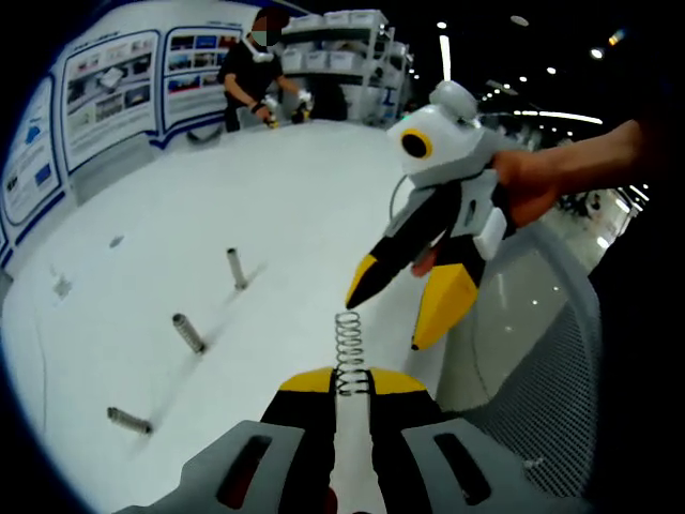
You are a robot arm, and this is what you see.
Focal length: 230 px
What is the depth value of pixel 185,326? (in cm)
16.3 centimeters
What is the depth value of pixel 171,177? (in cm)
51.8 centimeters
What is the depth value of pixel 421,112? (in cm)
13.7 centimeters
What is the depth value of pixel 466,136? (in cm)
12.8 centimeters
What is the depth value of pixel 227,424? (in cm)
14.5 centimeters
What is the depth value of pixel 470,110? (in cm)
12.4 centimeters
